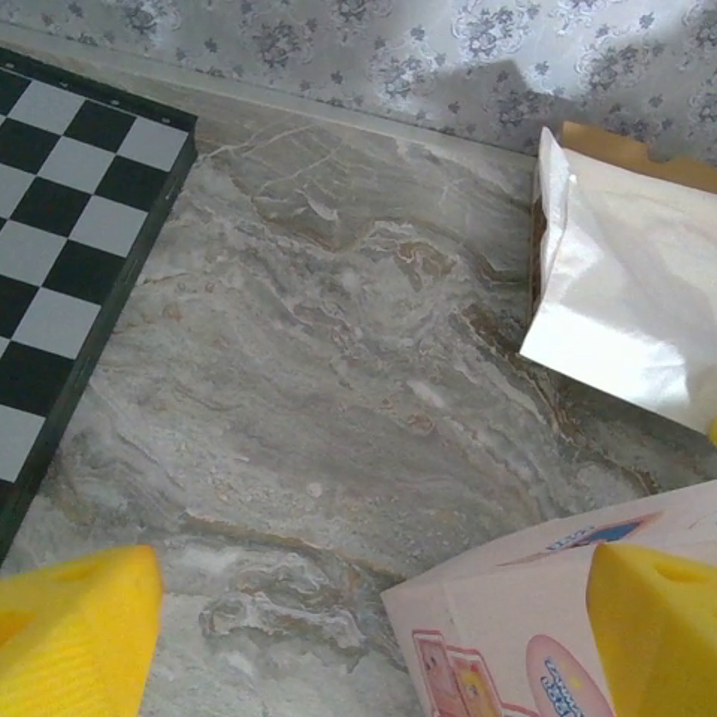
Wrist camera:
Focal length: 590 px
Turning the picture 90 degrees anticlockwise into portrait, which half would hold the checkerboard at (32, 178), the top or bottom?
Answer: bottom
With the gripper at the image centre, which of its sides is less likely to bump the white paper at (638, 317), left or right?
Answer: left
